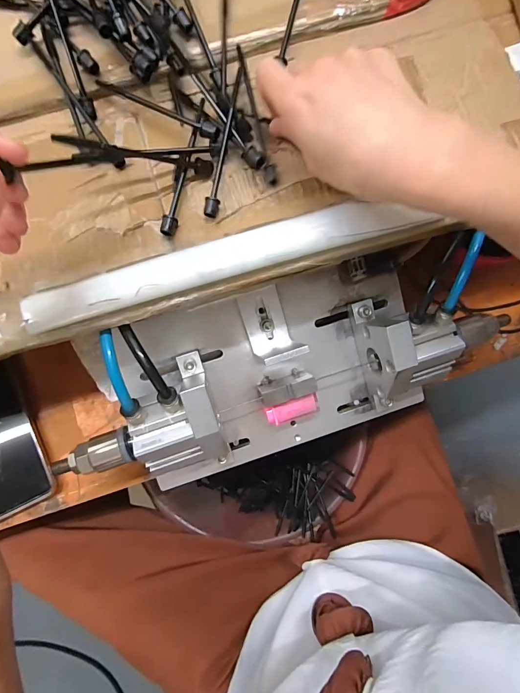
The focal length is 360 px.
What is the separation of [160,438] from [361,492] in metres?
0.363

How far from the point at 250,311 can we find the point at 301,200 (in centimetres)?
10.6

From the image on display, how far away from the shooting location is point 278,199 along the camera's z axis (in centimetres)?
25.9

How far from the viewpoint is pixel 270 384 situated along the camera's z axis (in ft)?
1.094

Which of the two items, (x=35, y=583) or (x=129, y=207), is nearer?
(x=129, y=207)

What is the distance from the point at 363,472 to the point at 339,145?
17.91 inches

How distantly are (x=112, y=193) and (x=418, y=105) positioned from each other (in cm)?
20.0

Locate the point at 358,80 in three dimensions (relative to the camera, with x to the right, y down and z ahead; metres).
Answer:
(0.052, -0.141, 0.191)

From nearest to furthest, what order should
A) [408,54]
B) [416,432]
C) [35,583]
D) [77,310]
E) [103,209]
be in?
1. [77,310]
2. [103,209]
3. [408,54]
4. [35,583]
5. [416,432]

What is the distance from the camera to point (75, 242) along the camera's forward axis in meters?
0.248

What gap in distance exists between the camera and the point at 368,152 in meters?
0.192

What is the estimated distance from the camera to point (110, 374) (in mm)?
244

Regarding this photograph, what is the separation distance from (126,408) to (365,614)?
27.4 cm

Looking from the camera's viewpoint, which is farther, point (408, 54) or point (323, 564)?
point (323, 564)

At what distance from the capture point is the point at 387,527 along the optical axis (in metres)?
0.476

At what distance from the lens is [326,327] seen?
343 mm

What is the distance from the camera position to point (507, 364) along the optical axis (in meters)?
1.355

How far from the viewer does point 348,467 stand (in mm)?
534

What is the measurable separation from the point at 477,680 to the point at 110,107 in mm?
443

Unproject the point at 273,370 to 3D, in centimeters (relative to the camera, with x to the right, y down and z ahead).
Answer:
(1.3, 2.3, 34.1)

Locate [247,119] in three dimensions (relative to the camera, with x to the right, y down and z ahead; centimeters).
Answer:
(-0.9, -16.2, 25.5)

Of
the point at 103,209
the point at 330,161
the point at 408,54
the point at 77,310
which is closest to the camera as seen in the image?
the point at 330,161

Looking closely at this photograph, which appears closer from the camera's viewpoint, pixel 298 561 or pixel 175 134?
pixel 175 134
